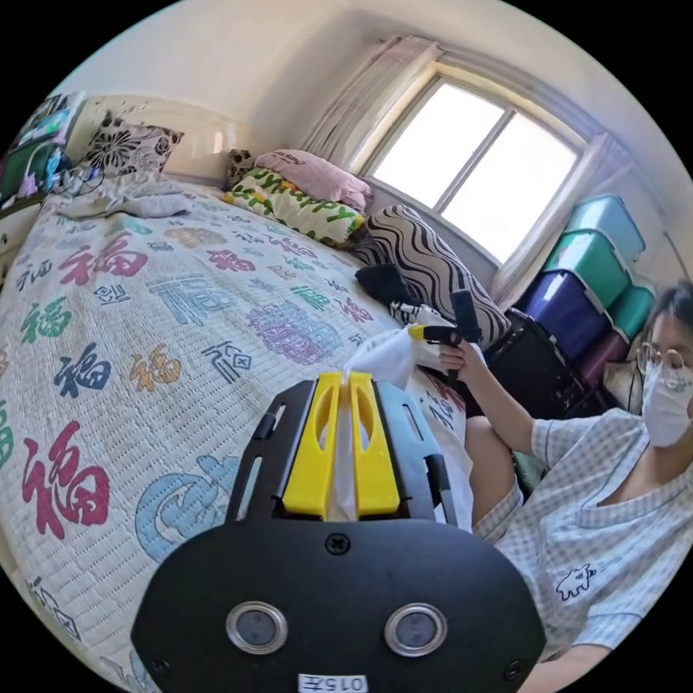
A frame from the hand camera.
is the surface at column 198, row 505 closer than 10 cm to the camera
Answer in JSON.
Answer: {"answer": false}
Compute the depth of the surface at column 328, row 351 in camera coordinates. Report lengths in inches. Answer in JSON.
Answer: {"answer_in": 18.2}
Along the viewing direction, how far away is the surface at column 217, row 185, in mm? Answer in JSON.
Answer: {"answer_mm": 1460}
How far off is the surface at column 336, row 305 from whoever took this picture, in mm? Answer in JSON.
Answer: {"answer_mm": 654}
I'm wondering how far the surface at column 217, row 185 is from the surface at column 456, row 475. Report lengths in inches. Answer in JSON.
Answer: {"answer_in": 93.3}
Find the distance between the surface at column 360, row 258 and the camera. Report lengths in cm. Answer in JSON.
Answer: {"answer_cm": 151.6}
